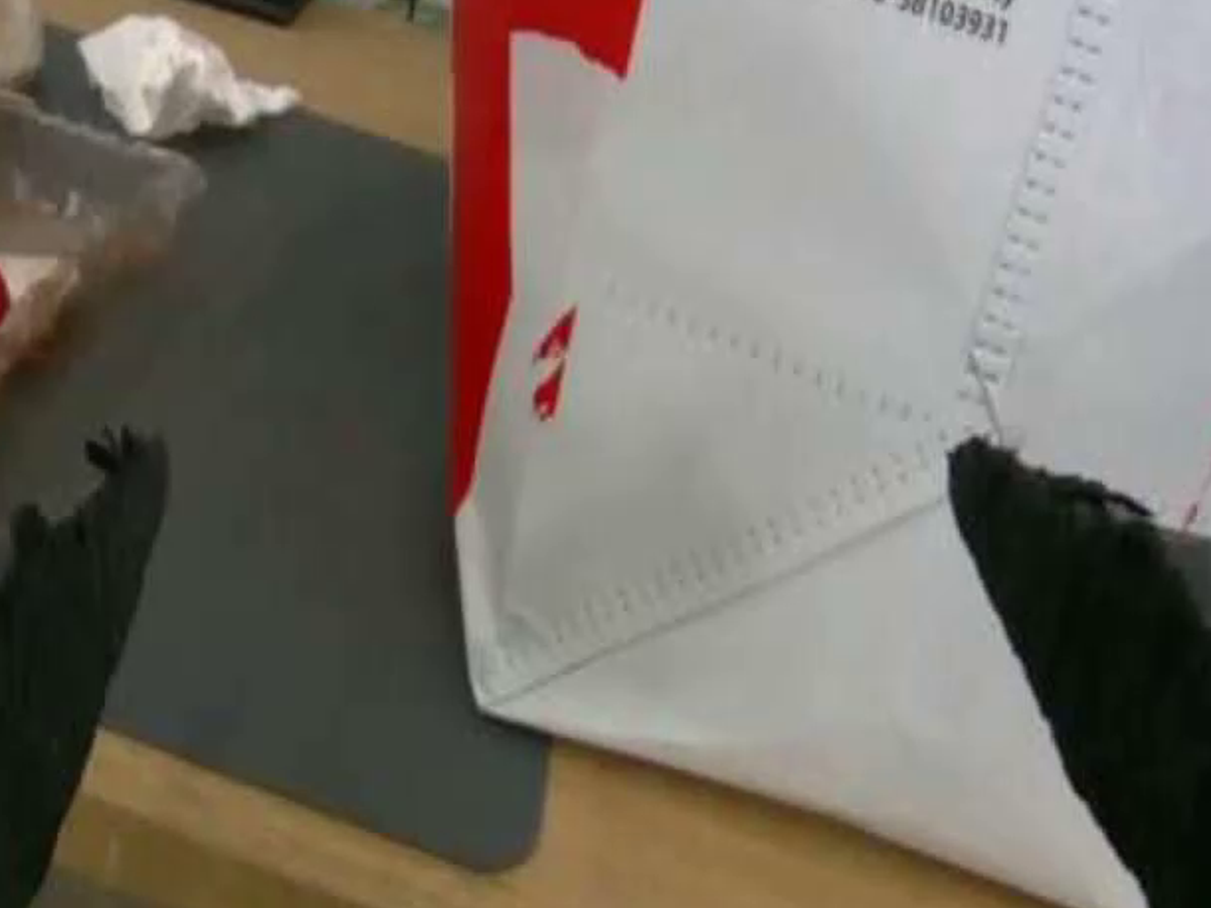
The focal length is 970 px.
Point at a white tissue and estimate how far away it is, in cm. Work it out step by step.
Location: (165, 80)
Edges: (182, 26), (197, 126)
Size in the image = sqrt((197 - 182)^2 + (126 - 26)^2) = 101 px
Physical size ≈ 5.2 cm
Distance from the camera = focal length * physical size / size in the image = 970 * 5.2 / 101 = 49.9 cm
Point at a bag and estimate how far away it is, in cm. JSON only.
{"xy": [923, 105], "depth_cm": 19.3}
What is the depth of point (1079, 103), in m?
0.188
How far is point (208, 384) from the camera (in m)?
0.356
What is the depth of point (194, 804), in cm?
23.4
